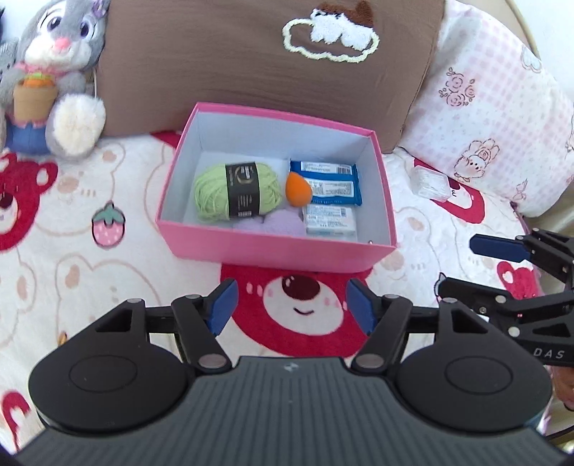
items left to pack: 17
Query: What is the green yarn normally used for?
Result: Knitting or crocheting
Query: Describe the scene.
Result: A pink box with a white interior sits on a bed covered with a cartoon-print blanket, holding green yarn, an orange item and some small packages. A grey plush toy and pillows are behind it. Black gripper parts show at the bottom and right of the view.
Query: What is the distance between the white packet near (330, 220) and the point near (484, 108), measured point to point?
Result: ~16.1 inches.
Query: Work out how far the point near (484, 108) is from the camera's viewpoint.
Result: ~15.9 inches.
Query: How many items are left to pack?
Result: There are 17 items left to pack.
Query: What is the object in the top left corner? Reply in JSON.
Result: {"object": "grey plush toy"}
